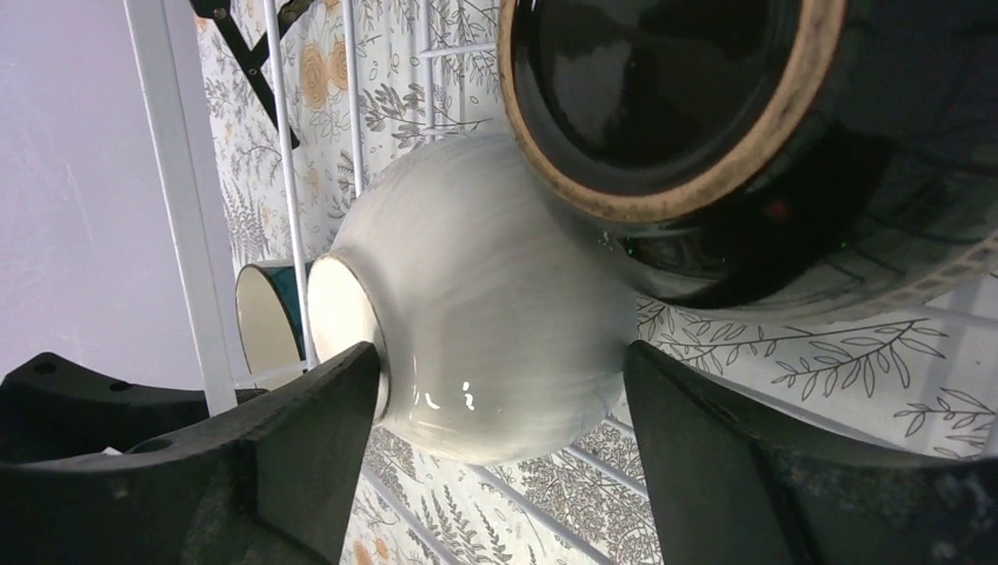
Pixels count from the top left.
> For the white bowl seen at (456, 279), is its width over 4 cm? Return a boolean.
True
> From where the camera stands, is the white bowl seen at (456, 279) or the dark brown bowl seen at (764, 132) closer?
dark brown bowl
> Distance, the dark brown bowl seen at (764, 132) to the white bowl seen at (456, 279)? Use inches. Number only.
3.3
